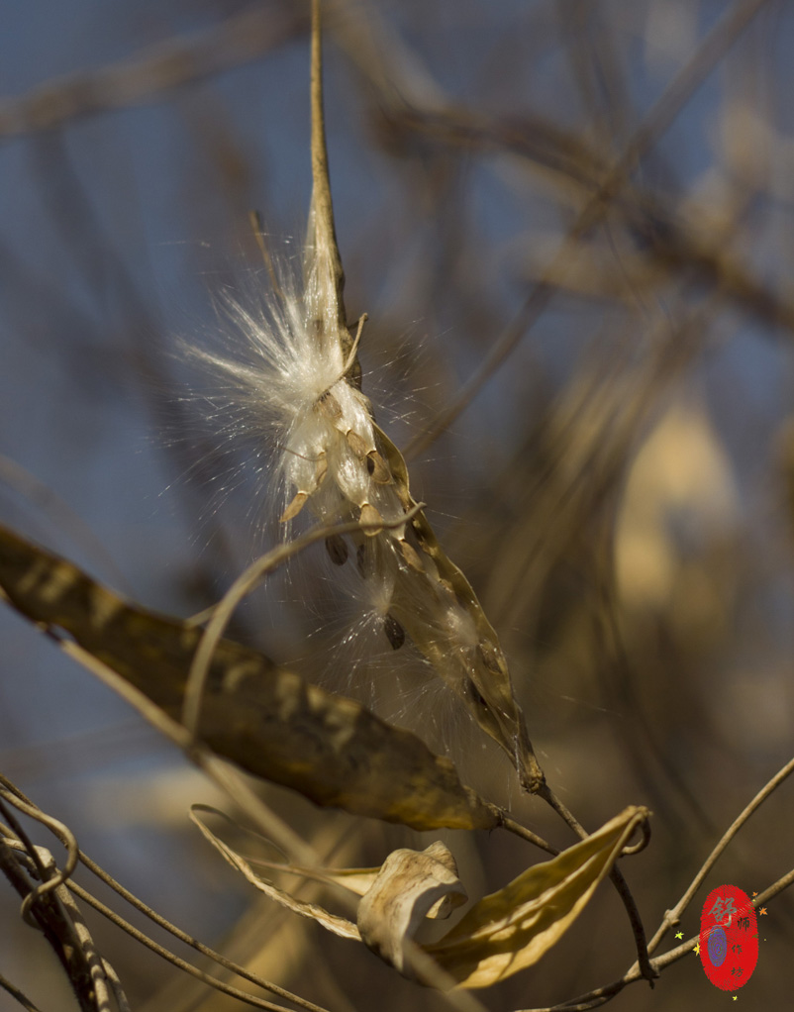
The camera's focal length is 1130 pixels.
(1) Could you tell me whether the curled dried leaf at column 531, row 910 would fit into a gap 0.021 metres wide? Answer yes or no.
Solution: Yes.
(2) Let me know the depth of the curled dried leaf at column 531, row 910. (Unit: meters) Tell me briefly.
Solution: Approximately 0.158 metres.
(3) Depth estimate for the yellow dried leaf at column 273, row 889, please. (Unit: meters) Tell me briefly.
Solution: Roughly 0.171 metres.
